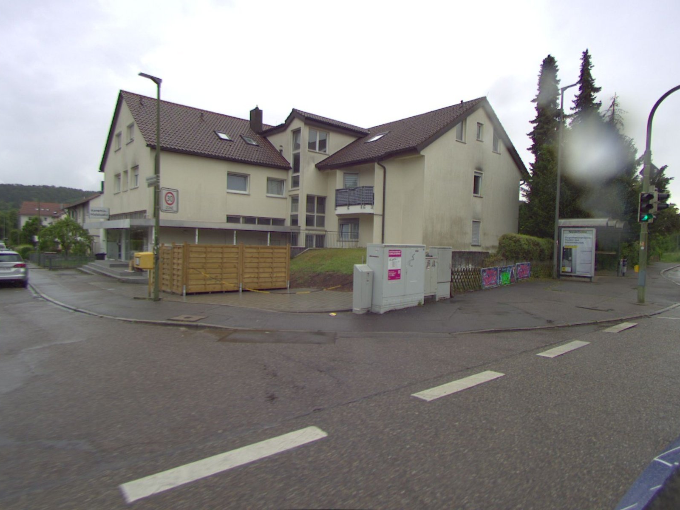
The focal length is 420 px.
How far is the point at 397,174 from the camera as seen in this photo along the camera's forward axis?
22.2 metres

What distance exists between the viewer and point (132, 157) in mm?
23775

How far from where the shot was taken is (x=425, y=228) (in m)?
21.3

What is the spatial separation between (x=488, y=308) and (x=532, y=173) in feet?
61.2

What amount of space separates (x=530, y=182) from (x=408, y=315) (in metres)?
19.6

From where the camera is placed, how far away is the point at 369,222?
79.1 feet

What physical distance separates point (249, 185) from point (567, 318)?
19.8 metres

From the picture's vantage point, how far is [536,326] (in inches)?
349

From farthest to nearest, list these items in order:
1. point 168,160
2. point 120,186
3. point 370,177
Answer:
point 120,186 > point 370,177 > point 168,160

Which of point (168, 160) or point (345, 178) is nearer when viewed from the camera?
point (168, 160)

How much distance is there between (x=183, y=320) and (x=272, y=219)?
1798cm

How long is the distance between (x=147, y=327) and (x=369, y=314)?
4737 millimetres

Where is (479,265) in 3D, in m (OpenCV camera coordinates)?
(5.84, 0.44, 17.91)

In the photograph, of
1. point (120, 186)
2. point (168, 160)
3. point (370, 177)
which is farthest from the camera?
point (120, 186)

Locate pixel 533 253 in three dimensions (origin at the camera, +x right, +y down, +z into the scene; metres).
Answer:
(8.42, -0.06, 18.63)

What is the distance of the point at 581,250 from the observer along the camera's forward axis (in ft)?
61.3

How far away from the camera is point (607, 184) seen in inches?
887

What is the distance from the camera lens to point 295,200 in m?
30.6

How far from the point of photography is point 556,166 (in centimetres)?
2301

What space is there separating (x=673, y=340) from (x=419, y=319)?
4425 millimetres

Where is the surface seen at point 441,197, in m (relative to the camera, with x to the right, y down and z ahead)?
(5.26, -2.86, 22.04)

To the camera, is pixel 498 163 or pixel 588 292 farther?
pixel 498 163

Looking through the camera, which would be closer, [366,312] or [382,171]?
[366,312]
